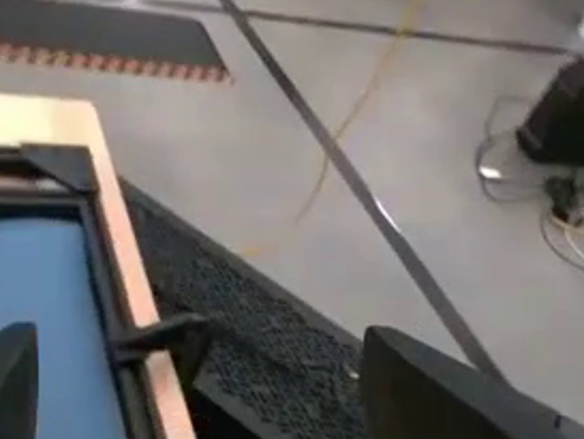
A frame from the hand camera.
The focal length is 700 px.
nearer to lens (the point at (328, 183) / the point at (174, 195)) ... the point at (174, 195)
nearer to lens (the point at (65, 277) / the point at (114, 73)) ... the point at (65, 277)
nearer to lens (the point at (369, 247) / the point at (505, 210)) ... the point at (369, 247)
